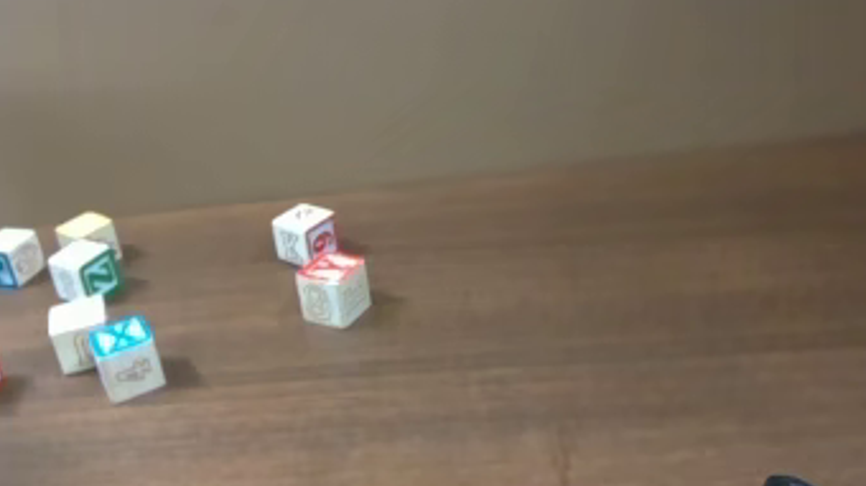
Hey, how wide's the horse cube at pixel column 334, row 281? Approximately 0.041 meters
